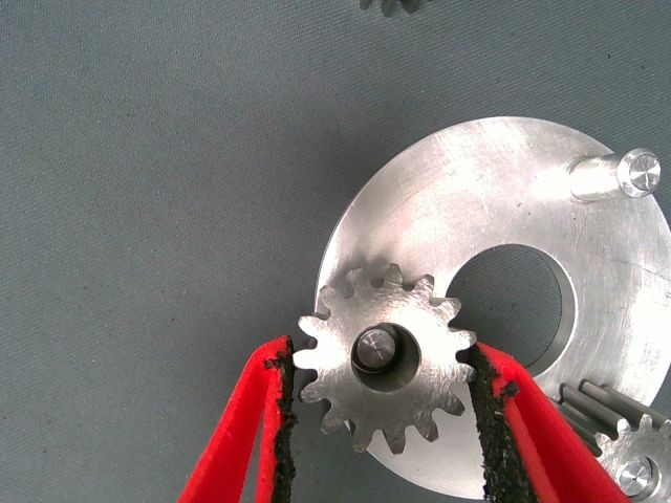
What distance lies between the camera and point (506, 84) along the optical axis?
0.141m

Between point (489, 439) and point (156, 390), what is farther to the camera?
point (156, 390)

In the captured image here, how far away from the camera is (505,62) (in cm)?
14.0

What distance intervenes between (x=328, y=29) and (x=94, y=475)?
166 millimetres

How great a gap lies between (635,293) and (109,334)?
0.182 m

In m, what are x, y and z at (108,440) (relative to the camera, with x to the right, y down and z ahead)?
(-0.077, 0.061, 0.133)

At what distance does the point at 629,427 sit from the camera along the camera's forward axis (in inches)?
4.71

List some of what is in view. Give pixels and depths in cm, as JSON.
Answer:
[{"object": "shiny carrier disc", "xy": [492, 190], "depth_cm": 13.5}]

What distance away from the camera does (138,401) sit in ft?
0.437

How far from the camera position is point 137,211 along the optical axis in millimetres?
129

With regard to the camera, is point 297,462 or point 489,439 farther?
point 297,462

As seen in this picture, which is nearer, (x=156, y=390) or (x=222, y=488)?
(x=222, y=488)

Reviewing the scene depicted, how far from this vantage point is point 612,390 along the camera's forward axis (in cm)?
13.9

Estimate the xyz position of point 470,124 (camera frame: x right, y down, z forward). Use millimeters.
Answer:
(42, -43, 132)

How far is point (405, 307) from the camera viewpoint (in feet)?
0.286

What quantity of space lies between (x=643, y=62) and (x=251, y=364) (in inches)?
6.69

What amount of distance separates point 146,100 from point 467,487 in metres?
0.169

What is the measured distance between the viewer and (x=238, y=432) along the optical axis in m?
0.069
